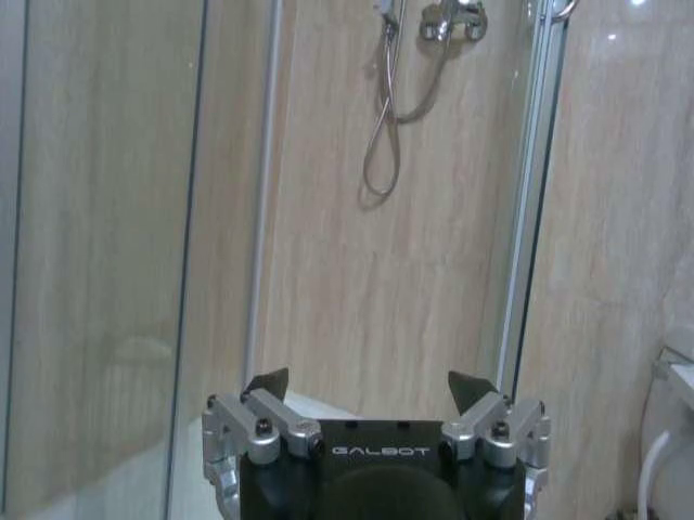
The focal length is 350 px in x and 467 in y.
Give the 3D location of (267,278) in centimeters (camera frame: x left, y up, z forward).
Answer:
(32.1, -4.1, 131.6)

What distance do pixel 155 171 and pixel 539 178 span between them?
840mm

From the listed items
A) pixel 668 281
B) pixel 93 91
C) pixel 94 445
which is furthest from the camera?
pixel 668 281

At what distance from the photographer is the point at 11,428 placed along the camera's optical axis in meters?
0.589

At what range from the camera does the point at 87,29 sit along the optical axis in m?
0.639

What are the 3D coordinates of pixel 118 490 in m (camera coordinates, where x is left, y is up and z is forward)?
(0.536, -0.387, 0.798)

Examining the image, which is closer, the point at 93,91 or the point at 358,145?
the point at 93,91

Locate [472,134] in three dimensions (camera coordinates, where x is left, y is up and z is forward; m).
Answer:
(-0.376, 0.308, 1.118)

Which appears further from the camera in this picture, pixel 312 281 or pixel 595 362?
pixel 312 281

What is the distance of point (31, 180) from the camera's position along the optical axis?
1.876 feet

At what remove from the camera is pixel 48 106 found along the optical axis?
1.920 feet

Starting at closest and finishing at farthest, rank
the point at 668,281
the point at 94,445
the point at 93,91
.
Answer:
the point at 93,91
the point at 94,445
the point at 668,281

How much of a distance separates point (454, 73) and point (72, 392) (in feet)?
3.886

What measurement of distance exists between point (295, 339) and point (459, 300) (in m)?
0.589

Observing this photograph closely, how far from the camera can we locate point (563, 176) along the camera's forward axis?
1045mm

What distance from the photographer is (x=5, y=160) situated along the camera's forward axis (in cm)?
55.4

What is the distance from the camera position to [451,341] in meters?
1.138

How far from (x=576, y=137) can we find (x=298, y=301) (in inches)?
38.23

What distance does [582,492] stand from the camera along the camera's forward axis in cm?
103.9

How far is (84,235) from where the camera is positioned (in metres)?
0.679

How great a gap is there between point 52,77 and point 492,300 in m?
1.107

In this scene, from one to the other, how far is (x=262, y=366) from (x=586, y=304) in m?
1.085

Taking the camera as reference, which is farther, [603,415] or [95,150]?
[603,415]
